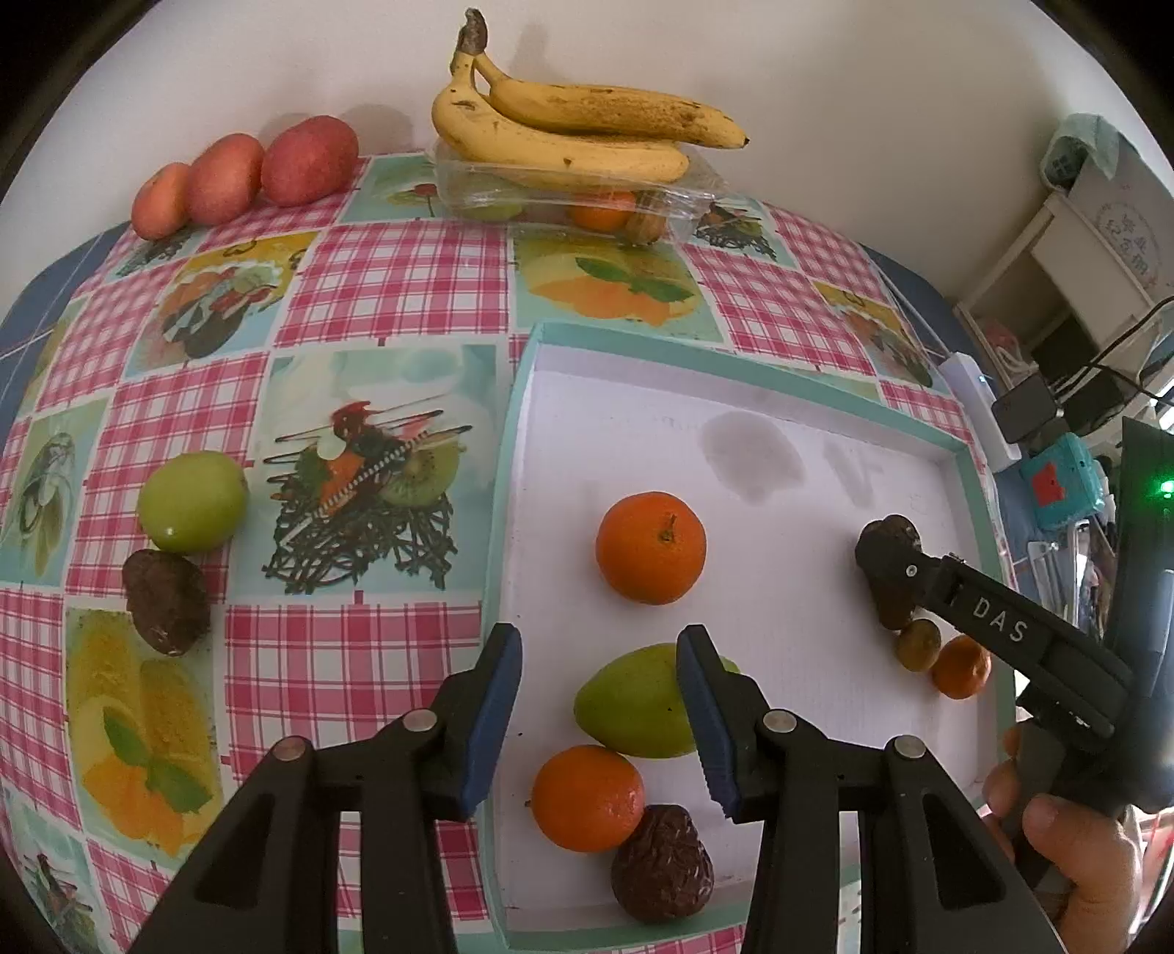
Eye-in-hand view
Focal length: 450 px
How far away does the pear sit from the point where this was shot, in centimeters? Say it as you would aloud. Twelve centimetres
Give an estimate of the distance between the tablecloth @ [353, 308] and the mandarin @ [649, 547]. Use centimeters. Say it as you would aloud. Nineteen centimetres
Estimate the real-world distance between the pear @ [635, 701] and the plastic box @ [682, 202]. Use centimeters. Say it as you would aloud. Twenty-six centimetres
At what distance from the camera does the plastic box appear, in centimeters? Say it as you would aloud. Twenty-two centimetres
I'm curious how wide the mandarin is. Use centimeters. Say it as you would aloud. Four centimetres
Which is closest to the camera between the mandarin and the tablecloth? The mandarin
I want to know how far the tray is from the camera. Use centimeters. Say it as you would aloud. Twenty centimetres
